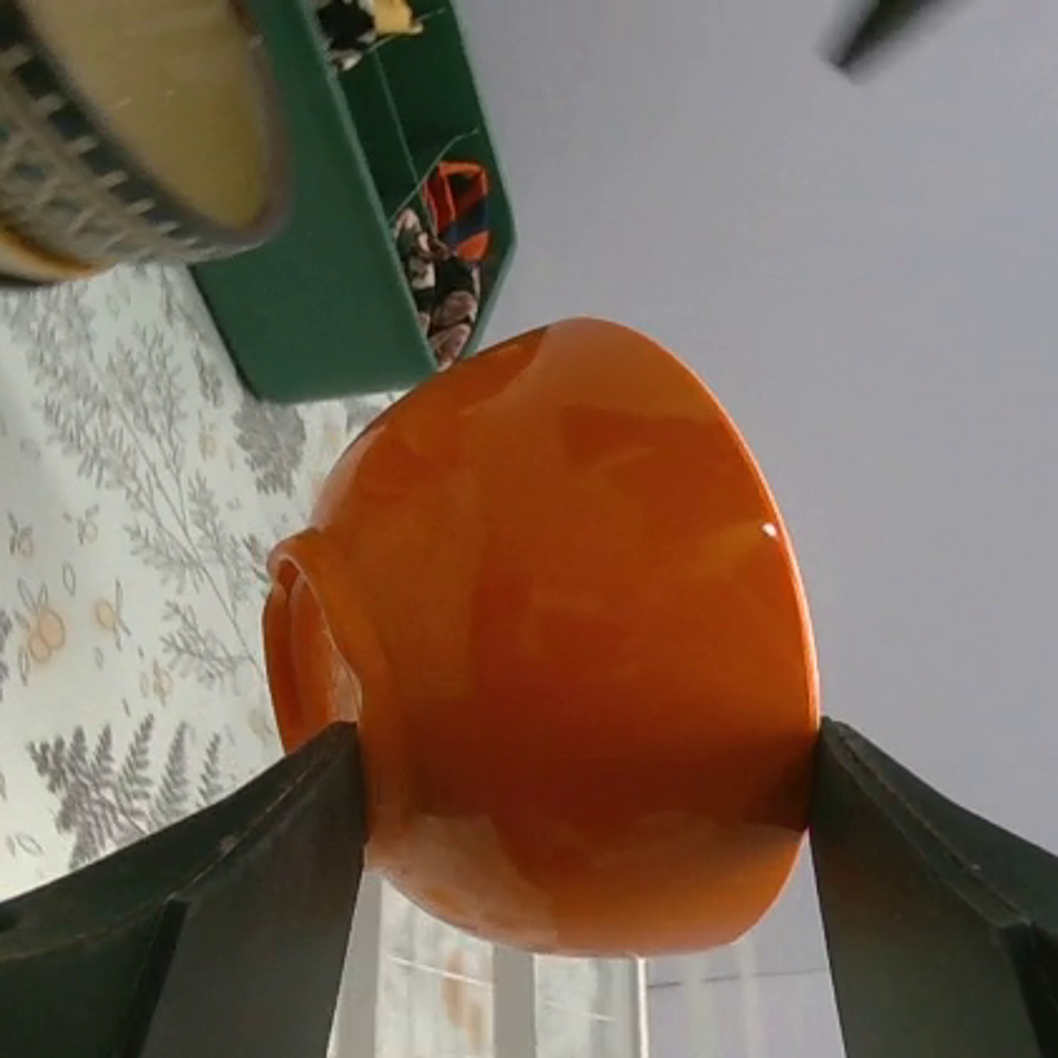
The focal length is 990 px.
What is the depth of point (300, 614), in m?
0.165
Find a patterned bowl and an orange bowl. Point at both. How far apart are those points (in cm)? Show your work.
Patterned bowl: at (114, 126), depth ≈ 16.1 cm
Orange bowl: at (539, 589), depth ≈ 12.9 cm
Difference across the image ≈ 10.6 cm
Depth difference = 16.1 - 12.9 = 3.2 cm
Total distance = √(difference across the image² + depth difference²) = √(10.6² + 3.2²) = 11.1 cm
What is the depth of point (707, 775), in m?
0.130
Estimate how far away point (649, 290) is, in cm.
61.7
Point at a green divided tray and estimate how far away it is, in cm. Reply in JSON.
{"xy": [315, 320], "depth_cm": 38.1}
